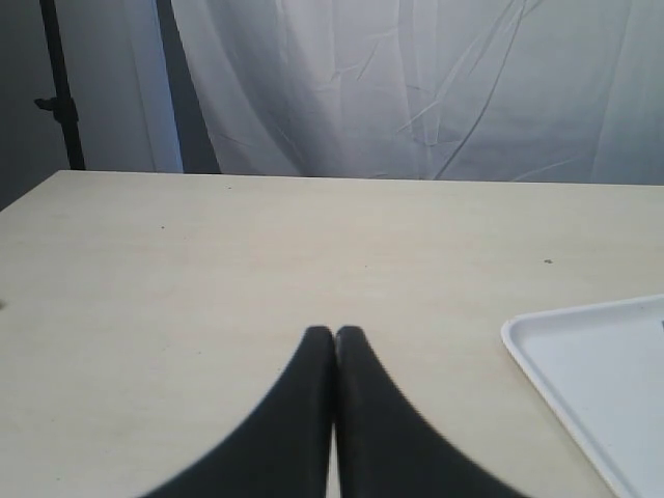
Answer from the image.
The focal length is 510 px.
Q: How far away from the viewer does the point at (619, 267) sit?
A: about 48.2 cm
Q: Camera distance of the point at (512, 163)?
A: about 78.1 cm
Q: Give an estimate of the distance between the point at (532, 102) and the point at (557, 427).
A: about 53.7 cm
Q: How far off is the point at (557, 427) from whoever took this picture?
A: about 32.4 cm
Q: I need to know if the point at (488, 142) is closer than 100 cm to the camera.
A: yes
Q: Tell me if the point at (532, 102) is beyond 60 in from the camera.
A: no
